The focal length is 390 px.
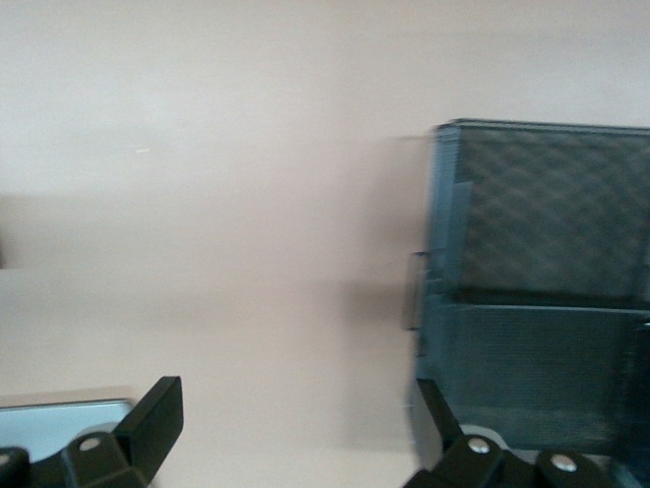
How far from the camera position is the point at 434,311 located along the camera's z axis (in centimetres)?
34.4

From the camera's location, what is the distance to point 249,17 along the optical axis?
387mm

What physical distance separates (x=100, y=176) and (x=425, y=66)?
14.26 inches

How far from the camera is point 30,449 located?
49.2 cm

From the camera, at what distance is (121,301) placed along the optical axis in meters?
0.46

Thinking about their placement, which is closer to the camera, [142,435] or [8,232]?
[142,435]

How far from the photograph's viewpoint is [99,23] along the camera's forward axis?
39.3 centimetres

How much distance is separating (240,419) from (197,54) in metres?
0.42

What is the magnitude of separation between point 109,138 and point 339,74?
253mm

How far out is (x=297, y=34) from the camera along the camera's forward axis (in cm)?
38.9

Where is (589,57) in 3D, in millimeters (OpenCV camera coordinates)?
(258, -185, 383)

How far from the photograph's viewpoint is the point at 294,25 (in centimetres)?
38.7

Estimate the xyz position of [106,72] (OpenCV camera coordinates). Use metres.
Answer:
(-0.229, -0.179, 0.402)

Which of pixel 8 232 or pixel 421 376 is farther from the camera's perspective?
pixel 8 232

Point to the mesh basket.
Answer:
(548,305)

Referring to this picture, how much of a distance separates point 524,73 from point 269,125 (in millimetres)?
261

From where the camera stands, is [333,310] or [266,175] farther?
[333,310]

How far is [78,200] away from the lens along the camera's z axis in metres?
0.43
